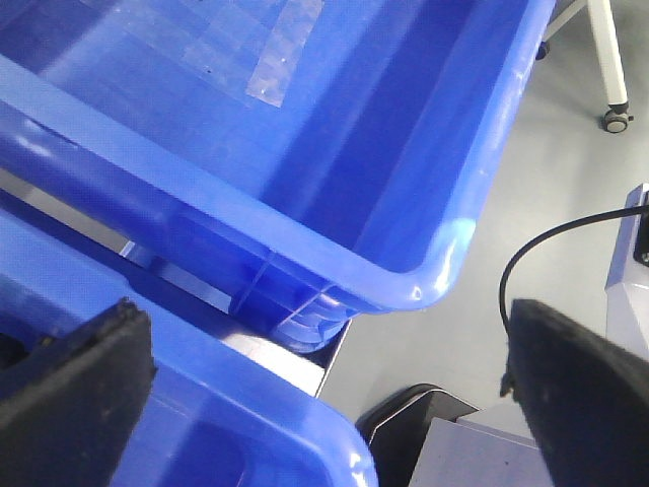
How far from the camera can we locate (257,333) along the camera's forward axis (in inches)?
12.57

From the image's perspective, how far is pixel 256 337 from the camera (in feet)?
1.04

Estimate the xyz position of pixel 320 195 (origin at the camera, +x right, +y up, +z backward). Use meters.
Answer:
(-0.003, 0.021, -0.384)

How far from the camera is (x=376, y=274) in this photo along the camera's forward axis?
0.644ft

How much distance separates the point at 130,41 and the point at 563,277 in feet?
4.10

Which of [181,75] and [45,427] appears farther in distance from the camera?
[181,75]

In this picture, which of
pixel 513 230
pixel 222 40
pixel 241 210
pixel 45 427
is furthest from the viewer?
pixel 513 230

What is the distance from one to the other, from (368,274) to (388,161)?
227mm

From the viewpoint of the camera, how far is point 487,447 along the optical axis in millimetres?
691

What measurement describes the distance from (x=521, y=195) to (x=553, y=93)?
40.2 cm

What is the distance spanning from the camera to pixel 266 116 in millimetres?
399

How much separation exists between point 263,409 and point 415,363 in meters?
1.00

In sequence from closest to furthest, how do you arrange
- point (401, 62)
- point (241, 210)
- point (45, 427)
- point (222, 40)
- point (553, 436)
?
point (45, 427) < point (553, 436) < point (241, 210) < point (222, 40) < point (401, 62)

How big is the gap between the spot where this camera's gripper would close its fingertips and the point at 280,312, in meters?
0.16

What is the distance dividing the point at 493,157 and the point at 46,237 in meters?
0.19

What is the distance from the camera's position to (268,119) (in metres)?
0.40

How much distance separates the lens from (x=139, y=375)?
110 mm

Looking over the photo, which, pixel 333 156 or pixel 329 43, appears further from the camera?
pixel 329 43

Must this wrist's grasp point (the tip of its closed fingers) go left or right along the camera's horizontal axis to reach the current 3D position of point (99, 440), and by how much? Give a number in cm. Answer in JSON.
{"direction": "left", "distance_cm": 4.1}

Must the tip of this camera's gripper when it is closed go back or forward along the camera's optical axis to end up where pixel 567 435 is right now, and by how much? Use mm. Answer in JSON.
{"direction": "back", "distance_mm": 22}

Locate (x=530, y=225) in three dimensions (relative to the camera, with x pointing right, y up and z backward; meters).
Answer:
(0.550, -0.007, -1.344)

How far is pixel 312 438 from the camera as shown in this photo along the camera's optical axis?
16.8 centimetres

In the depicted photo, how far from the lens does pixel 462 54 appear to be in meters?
0.41

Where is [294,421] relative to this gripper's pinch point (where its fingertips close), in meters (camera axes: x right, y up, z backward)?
(-0.010, -0.034, -0.053)

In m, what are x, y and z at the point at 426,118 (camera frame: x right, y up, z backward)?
(0.084, 0.087, -0.417)

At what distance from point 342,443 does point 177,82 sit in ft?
0.99

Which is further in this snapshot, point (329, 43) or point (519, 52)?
point (329, 43)
